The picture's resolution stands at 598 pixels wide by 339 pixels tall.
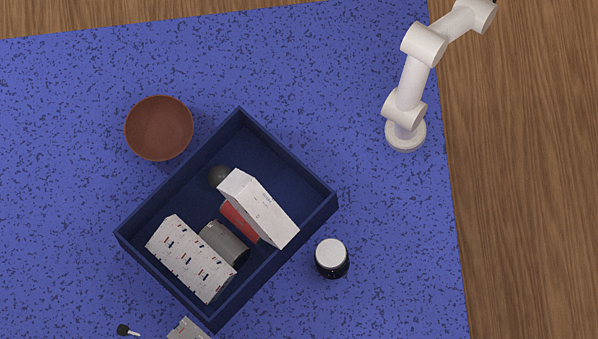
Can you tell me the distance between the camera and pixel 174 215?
185.32 inches

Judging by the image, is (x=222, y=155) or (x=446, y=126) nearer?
(x=222, y=155)

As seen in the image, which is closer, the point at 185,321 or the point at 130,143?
the point at 185,321

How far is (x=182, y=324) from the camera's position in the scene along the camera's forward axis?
4493mm

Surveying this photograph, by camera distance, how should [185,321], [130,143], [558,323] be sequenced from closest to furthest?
1. [185,321]
2. [130,143]
3. [558,323]

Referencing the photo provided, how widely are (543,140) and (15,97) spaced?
1497 mm

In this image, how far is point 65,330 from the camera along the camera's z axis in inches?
186.37

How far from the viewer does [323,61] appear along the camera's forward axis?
4.881 m

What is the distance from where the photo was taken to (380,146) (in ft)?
15.781

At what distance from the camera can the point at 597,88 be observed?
18.596 ft

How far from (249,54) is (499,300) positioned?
42.23 inches

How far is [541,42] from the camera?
5718 millimetres

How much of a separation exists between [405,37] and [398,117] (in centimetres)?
23.6

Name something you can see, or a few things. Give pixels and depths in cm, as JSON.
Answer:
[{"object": "ball", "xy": [218, 174], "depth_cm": 475.3}, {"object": "can", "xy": [225, 244], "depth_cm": 468.7}]

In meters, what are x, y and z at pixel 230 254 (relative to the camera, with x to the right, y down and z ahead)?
(-0.150, 0.187, 4.679)

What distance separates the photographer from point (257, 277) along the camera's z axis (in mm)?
4643

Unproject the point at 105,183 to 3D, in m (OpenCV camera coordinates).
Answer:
(-0.440, 0.031, 4.830)

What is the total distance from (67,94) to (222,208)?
1.568 ft
